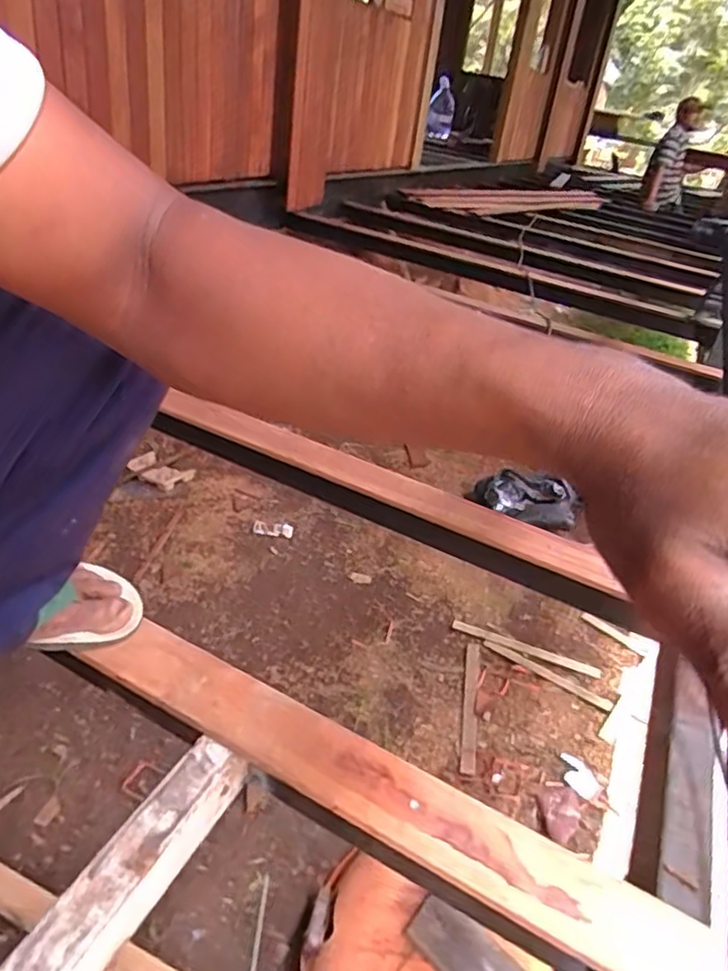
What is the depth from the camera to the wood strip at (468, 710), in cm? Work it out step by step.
Opposite edges: (473, 641), (466, 778)
Physical size parallel to the image plane ≈ 32.2 cm
Size in pixels = sqrt((473 - 466)^2 + (778 - 641)^2) = 137 px
Focal length ≈ 630 px
Depth = focal length * physical size / size in pixels = 630 * 32.2 / 137 = 148.1 cm
